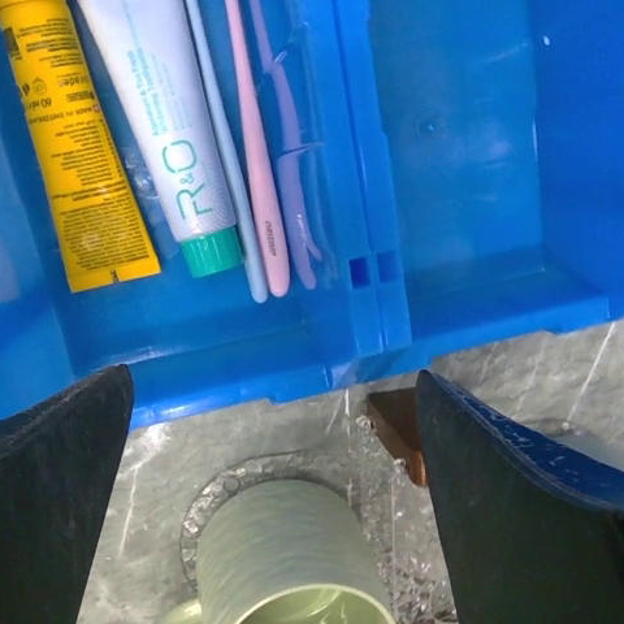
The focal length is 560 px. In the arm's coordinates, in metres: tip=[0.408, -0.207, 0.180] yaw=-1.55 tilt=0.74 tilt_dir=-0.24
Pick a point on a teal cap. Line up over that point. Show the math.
Teal cap: at (213, 252)
Spot straight below the gripper: (218, 296)
Gap right in the picture: about -0.004 m
Gap up in the picture: about 0.025 m
Picture right, in the arm's axes = (cos(yaw), sin(yaw)) = (cos(-1.55), sin(-1.55)) = (0.021, -1.000)
Picture up, in the arm's axes = (-sin(yaw), cos(yaw)) = (1.000, 0.021)
Move = gap right * picture right + gap up * picture up = -0.004 * (0.021, -1.000) + 0.025 * (1.000, 0.021) = (0.025, 0.005) m
Target = tip + move = (0.408, -0.207) + (0.025, 0.005) = (0.433, -0.202) m
Distance to move = sqrt(0.025^2 + 0.005^2) = 0.025 m
Already lined up (within 0.02 m)? 0.025 >= 0.02, so no
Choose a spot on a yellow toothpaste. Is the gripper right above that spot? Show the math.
Yellow toothpaste: at (107, 246)
Spot straight below the gripper: (218, 296)
Gap right in the picture: about -0.054 m
Gap up in the picture: about 0.028 m
Picture right, in the arm's axes = (cos(yaw), sin(yaw)) = (cos(-1.55), sin(-1.55)) = (0.021, -1.000)
Picture up, in the arm's axes = (-sin(yaw), cos(yaw)) = (1.000, 0.021)
Move = gap right * picture right + gap up * picture up = -0.054 * (0.021, -1.000) + 0.028 * (1.000, 0.021) = (0.027, 0.055) m
Target = tip + move = (0.408, -0.207) + (0.027, 0.055) = (0.435, -0.152) m
Distance to move = sqrt(0.027^2 + 0.055^2) = 0.061 m
Lined up (within 0.02 m)? 0.061 >= 0.02, so no
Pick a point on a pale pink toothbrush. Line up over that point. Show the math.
Pale pink toothbrush: at (260, 172)
Spot straight below the gripper: (218, 296)
Gap right in the picture: about 0.021 m
Gap up in the picture: about 0.065 m
Picture right, in the arm's axes = (cos(yaw), sin(yaw)) = (cos(-1.55), sin(-1.55)) = (0.021, -1.000)
Picture up, in the arm's axes = (-sin(yaw), cos(yaw)) = (1.000, 0.021)
Move = gap right * picture right + gap up * picture up = 0.021 * (0.021, -1.000) + 0.065 * (1.000, 0.021) = (0.065, -0.020) m
Target = tip + move = (0.408, -0.207) + (0.065, -0.020) = (0.473, -0.227) m
Distance to move = sqrt(0.065^2 + (-0.020)^2) = 0.068 m
Already lined up (within 0.02 m)? 0.068 >= 0.02, so no
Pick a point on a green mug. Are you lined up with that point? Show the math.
Green mug: at (286, 562)
Spot straight below the gripper: (218, 296)
Gap right in the picture: about 0.025 m
Gap up in the picture: about -0.118 m
Picture right, in the arm's axes = (cos(yaw), sin(yaw)) = (cos(-1.55), sin(-1.55)) = (0.021, -1.000)
Picture up, in the arm's axes = (-sin(yaw), cos(yaw)) = (1.000, 0.021)
Move = gap right * picture right + gap up * picture up = 0.025 * (0.021, -1.000) + (-0.118) * (1.000, 0.021) = (-0.117, -0.027) m
Target = tip + move = (0.408, -0.207) + (-0.117, -0.027) = (0.291, -0.234) m
Distance to move = sqrt((-0.117)^2 + (-0.027)^2) = 0.120 m
Lined up (within 0.02 m)? 0.120 >= 0.02, so no
